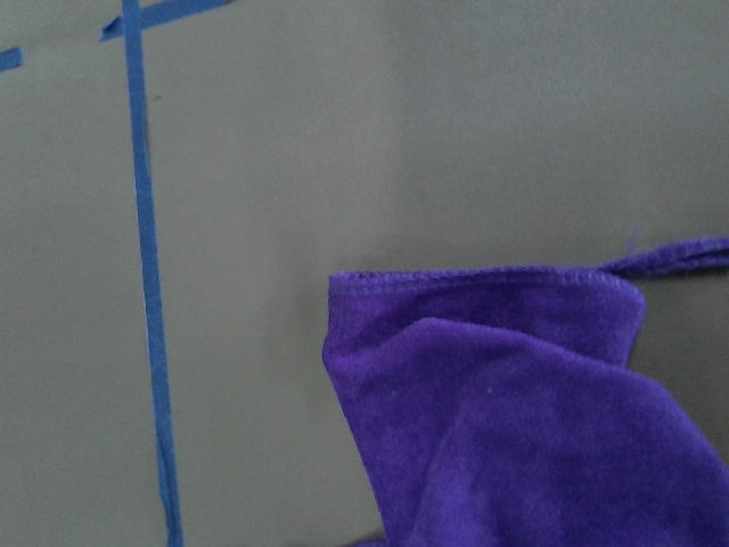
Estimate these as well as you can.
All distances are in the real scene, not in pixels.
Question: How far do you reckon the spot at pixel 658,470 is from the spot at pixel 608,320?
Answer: It comes to 4.5 centimetres.

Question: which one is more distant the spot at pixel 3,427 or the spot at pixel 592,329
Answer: The spot at pixel 3,427 is the more distant one.

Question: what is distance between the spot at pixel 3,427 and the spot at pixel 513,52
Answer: Roughly 31.2 centimetres in a straight line.

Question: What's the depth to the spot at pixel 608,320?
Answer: Maybe 16.4 centimetres.

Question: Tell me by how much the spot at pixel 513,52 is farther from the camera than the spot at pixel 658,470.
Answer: Looks like 3.7 centimetres.

